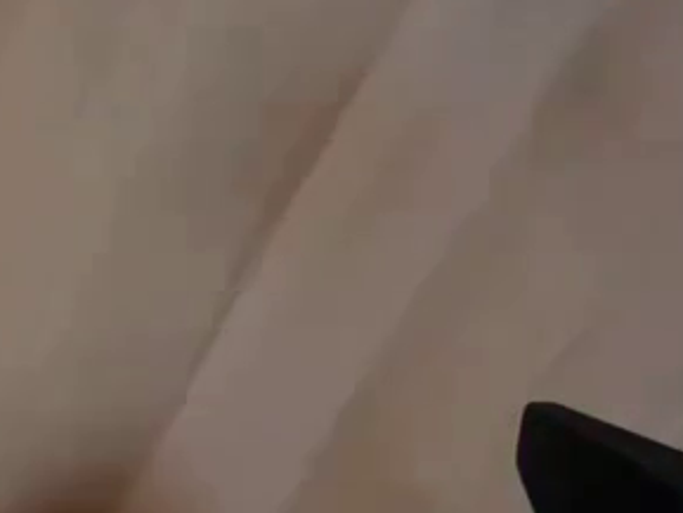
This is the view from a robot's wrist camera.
Prompt: Is the spot at (190, 348) at less than 4 inches from the camera? Reply YES or NO.
Response: NO

Prompt: Quick one: depth of the spot at (480, 74)? Roughly is fine. Spell it out.
Response: Nine inches

Prompt: distance from camera to the spot at (334, 29)? Roughly is fine. Spell it out.
Response: Nine inches

Prompt: If I'm looking through this camera, how far away is the spot at (74, 242)? Roughly is fine. Spell it out.
Response: Nine inches

Prompt: Q: distance between the spot at (334, 29) and the spot at (190, 348)? Roughly is fine. Spell it out.
Response: Four inches

Prompt: Give me the depth of the spot at (284, 407). Roughly is fine. Spell it out.
Response: Ten inches

